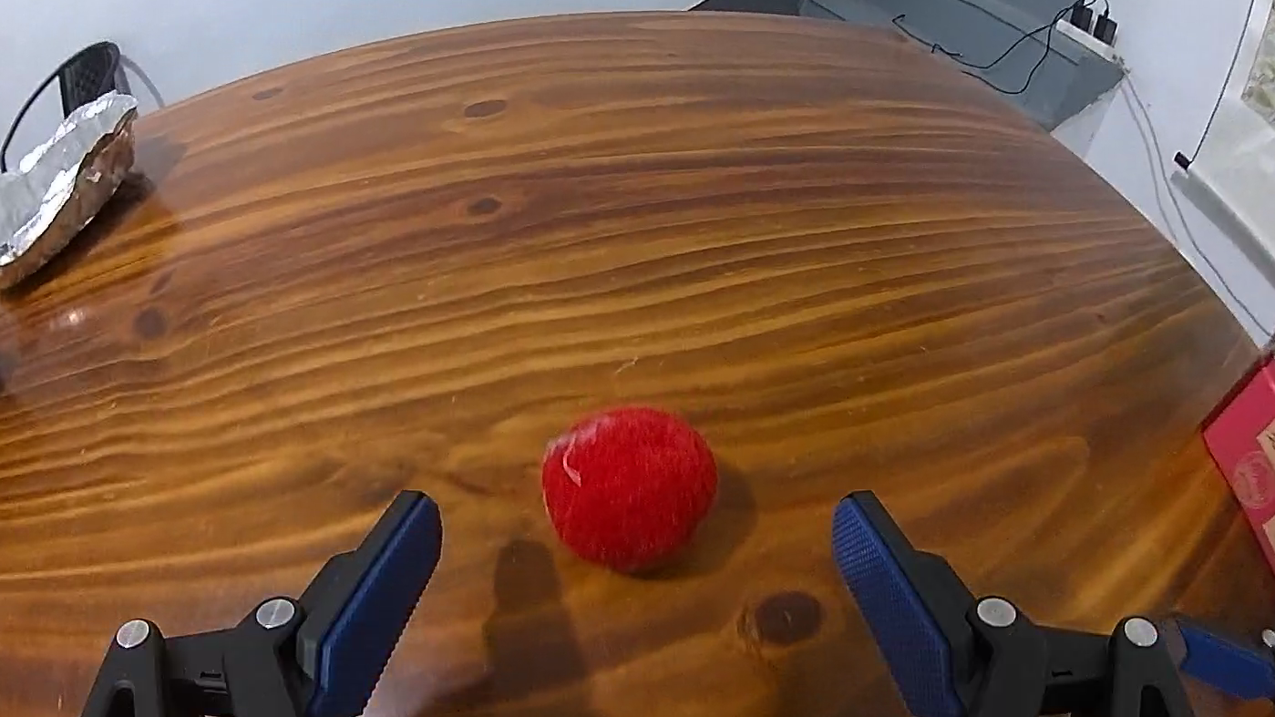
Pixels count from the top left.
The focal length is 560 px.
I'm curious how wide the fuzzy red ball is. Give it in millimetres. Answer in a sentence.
Edge to edge, the fuzzy red ball spans 41 mm.

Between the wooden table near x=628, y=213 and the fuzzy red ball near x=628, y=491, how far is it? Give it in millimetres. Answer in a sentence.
The distance of the fuzzy red ball from the wooden table is about 154 mm.

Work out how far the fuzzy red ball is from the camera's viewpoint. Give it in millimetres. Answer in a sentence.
The fuzzy red ball lies at roughly 117 mm from the camera.

